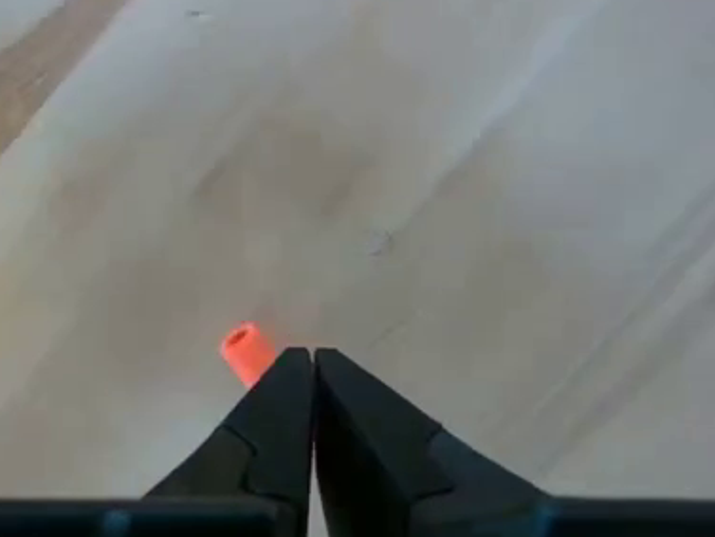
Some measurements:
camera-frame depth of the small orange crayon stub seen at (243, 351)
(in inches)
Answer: 5.9 in
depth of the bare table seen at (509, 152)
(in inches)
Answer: 6.0 in
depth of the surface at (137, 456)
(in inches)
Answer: 6.0 in
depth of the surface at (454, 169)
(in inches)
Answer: 6.0 in
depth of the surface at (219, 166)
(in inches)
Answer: 5.9 in
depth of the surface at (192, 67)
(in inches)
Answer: 5.8 in
